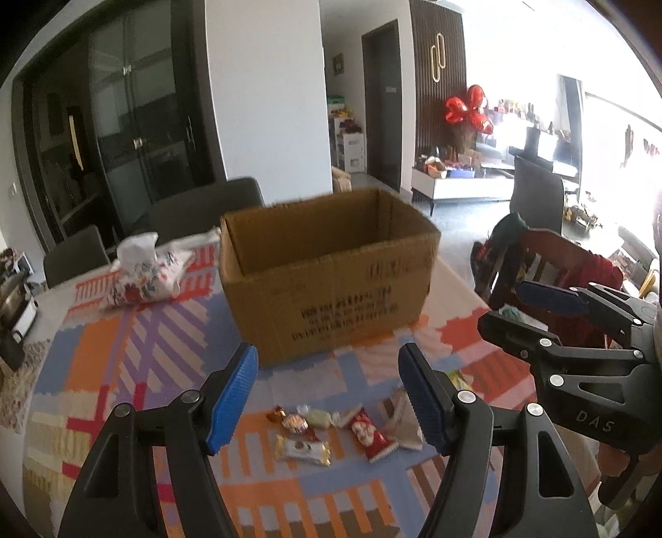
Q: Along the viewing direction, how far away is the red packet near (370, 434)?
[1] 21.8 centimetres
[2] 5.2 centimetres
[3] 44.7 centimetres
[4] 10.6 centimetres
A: [1] 21.8 centimetres
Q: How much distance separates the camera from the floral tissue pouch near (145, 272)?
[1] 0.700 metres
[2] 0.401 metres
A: [2] 0.401 metres
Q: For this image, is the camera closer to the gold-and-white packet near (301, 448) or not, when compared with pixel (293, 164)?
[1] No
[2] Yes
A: [2] Yes
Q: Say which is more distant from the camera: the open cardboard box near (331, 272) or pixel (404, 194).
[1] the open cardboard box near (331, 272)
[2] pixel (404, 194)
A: [2] pixel (404, 194)
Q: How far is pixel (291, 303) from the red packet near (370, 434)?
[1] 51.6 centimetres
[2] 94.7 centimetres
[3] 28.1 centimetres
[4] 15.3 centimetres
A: [4] 15.3 centimetres
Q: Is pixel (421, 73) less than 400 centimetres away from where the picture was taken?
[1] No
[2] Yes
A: [2] Yes
